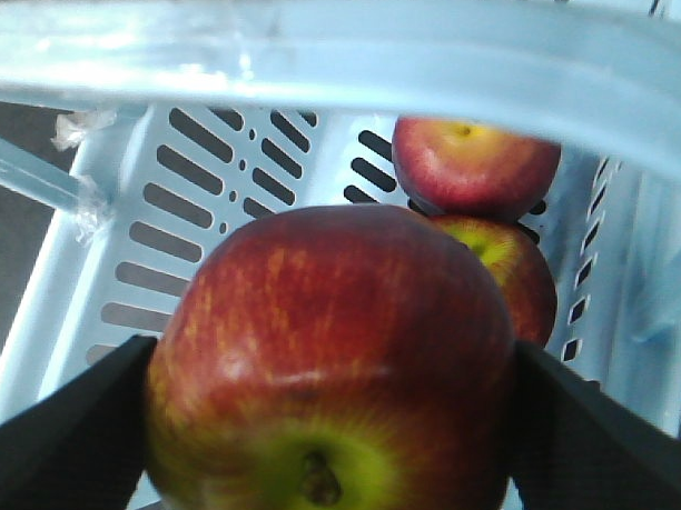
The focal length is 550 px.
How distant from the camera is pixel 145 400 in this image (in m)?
0.106

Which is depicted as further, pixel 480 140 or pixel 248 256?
pixel 480 140

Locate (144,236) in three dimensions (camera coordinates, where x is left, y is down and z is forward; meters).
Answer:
(0.079, -0.008, 0.223)

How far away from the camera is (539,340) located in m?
0.228

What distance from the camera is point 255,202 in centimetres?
28.4

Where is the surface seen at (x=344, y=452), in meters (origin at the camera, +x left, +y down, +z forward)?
(-0.001, 0.032, 0.089)

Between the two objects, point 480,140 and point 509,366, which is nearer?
point 509,366

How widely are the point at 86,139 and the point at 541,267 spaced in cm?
18.4

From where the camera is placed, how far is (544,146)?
247mm

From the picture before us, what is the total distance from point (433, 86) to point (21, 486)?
0.070 metres

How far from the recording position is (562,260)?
29.0 cm

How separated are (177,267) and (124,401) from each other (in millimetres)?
145

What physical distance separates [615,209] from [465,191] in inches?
2.81

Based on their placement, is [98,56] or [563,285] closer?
[98,56]

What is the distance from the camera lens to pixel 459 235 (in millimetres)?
241

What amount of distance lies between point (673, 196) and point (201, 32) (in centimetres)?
14.2

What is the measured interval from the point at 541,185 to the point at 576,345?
0.087 metres

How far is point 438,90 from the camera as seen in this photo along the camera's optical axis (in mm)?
66

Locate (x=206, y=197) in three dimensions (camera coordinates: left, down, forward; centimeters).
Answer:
(6.0, -2.6, 25.0)

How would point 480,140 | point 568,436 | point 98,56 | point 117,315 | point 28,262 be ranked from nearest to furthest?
point 98,56, point 568,436, point 117,315, point 480,140, point 28,262

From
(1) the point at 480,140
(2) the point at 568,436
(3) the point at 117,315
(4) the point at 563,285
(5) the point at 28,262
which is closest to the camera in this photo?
(2) the point at 568,436

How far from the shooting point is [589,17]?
2.78 inches

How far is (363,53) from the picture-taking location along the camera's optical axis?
67mm
